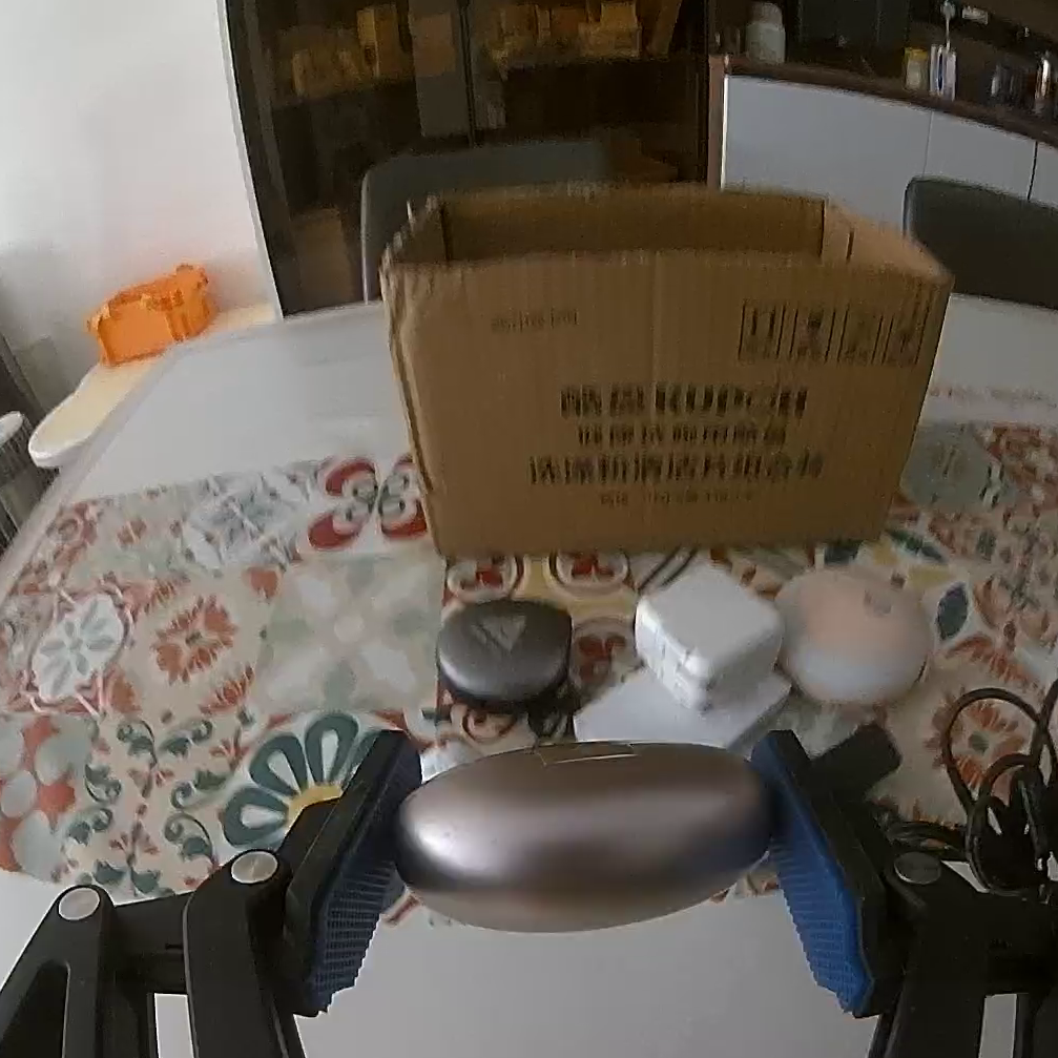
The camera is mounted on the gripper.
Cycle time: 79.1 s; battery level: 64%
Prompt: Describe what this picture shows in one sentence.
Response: A gripper with blue pads holds a shiny, rounded object over a table with a colourful patterned covering, where a cardboard box and several small items sit.

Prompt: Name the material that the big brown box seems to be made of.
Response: Corrugated cardboard

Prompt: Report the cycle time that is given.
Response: The cycle time is 79.1 s.

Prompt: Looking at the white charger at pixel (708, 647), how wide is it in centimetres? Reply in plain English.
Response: I'd say 5.1 centimeters.

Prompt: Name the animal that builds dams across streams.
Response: The beaver

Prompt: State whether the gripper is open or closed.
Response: Partly open, gripping an object

